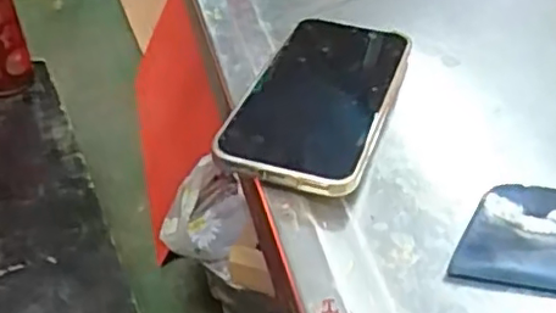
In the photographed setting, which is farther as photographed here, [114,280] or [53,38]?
[53,38]

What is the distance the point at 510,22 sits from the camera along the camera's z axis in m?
0.49

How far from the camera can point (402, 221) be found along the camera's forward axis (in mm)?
349

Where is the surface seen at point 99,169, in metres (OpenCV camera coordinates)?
(-0.344, 0.026, 1.400)

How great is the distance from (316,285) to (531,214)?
109 mm

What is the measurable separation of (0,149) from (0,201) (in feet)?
0.28

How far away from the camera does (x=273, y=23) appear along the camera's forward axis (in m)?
0.48

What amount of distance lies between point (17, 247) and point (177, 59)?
63.3cm

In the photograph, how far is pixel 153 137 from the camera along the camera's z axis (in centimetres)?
136.2

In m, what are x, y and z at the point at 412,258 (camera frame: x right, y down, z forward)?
(0.062, 0.047, 0.331)

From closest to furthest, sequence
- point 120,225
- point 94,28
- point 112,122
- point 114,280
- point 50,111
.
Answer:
point 114,280 → point 50,111 → point 120,225 → point 112,122 → point 94,28

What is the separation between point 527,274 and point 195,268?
0.88m

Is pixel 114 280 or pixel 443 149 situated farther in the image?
pixel 114 280

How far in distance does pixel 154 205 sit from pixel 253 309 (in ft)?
1.32

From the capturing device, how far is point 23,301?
0.74 m

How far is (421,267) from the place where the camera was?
32.7 cm

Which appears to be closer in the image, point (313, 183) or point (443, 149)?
point (313, 183)

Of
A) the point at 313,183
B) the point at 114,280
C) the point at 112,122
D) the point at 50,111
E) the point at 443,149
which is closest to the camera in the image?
the point at 313,183

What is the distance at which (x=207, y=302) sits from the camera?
111.7 cm

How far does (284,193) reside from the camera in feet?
1.16

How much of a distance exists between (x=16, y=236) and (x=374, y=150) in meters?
0.56

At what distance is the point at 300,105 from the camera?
1.294ft

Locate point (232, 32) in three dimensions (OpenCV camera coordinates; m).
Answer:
(-0.029, -0.078, 0.459)
